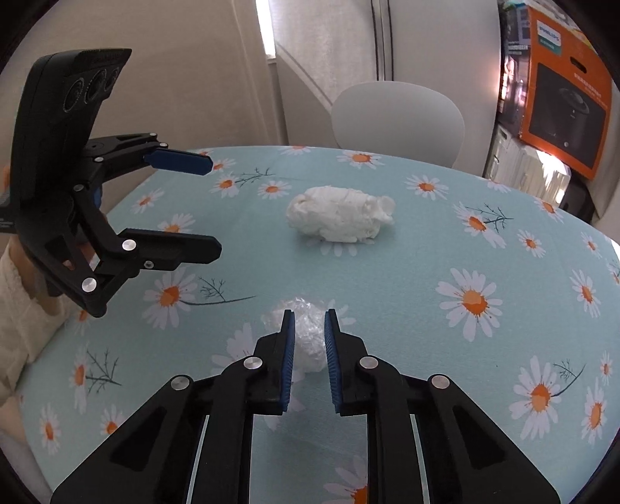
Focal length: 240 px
The range from the camera to the crinkled plastic ball at x=307, y=328 is 13.6 cm.
The range from the camera to point x=180, y=251 is 10.6 cm.
The range from the camera to point x=251, y=258 is 20.0 cm.
The range from the camera to point x=173, y=305 is 17.5 cm.
The range from the camera to point x=400, y=253 is 18.5 cm.
The range from the camera to point x=416, y=286 is 16.2 cm.
